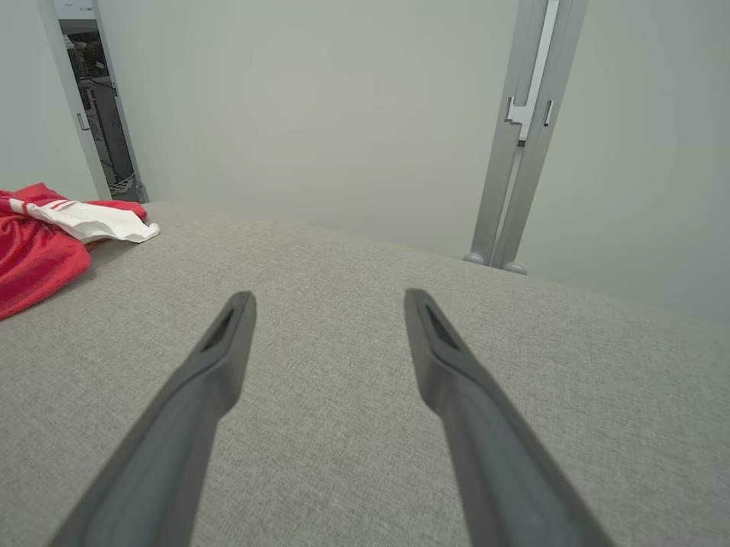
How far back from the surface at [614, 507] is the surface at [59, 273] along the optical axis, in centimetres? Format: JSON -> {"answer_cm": 12.0}
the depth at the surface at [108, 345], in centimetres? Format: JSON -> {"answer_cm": 26.3}
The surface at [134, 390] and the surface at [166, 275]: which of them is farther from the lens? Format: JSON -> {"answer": "surface at [166, 275]"}
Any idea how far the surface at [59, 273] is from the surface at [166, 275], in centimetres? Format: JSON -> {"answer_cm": 9.6}
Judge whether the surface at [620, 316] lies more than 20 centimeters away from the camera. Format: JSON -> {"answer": true}
